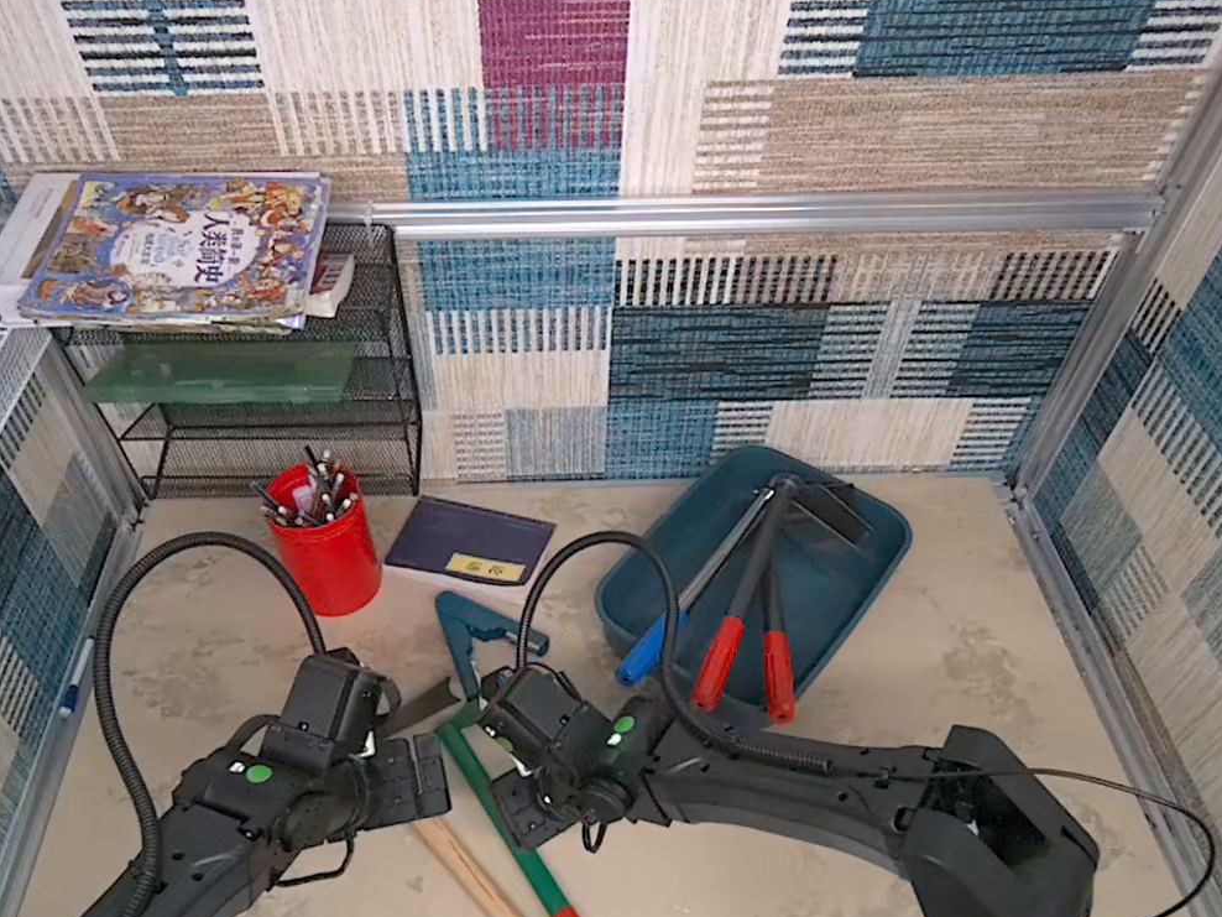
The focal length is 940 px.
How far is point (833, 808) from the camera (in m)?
0.535
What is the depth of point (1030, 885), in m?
0.511
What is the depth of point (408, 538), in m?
1.179
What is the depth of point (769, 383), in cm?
116.5
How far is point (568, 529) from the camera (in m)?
1.199
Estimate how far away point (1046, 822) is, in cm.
51.9
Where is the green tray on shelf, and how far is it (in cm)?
(333, 365), 103.7 cm
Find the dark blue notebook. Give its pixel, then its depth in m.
(450, 548), 1.158 m
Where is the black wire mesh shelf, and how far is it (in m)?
(380, 397), 0.977 m
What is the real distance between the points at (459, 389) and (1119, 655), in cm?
84.3
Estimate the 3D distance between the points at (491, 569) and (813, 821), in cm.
63.7
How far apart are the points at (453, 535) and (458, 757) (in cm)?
33.1
